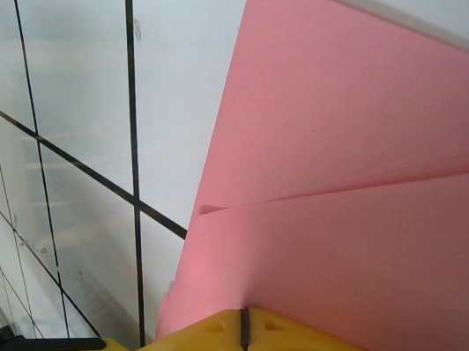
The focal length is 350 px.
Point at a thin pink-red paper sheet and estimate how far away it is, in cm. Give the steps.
Pixel: (358, 214)
Edges: (345, 339), (423, 36)
Apparent span = sqrt((423 - 345)**2 + (339 - 36)**2) = 313 px
Real span ~ 5.8 cm
Distance from the camera = focal length * real span / apparent span = 350 * 5.8 / 313 = 6.5 cm
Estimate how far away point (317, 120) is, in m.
0.065
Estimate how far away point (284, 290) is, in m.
0.082
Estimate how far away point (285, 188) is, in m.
0.075
